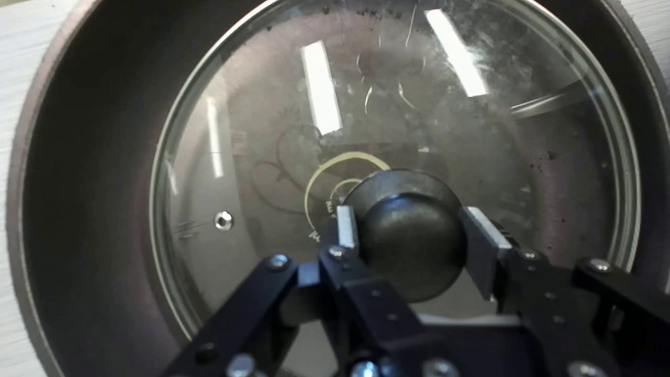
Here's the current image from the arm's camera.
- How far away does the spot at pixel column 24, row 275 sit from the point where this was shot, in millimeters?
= 170
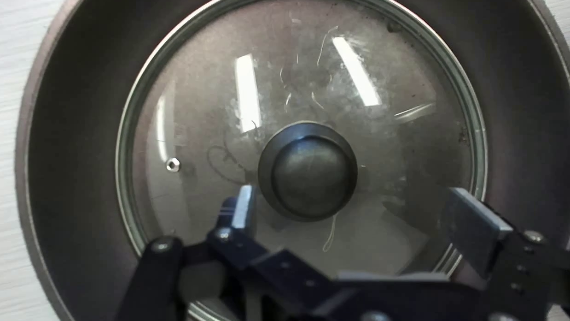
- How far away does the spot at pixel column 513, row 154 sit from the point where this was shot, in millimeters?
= 219
